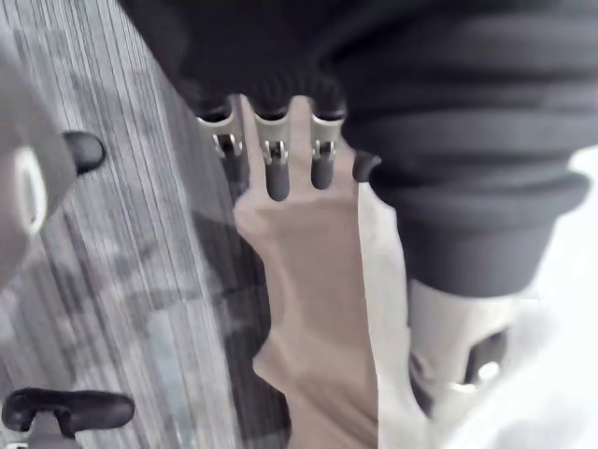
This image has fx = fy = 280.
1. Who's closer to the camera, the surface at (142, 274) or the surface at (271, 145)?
surface at (271, 145)
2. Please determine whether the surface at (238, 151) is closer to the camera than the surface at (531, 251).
no
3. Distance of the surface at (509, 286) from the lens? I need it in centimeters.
6.3
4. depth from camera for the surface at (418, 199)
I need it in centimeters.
6.4
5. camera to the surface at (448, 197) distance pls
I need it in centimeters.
6.1
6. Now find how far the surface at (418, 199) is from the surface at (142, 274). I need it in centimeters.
58.3
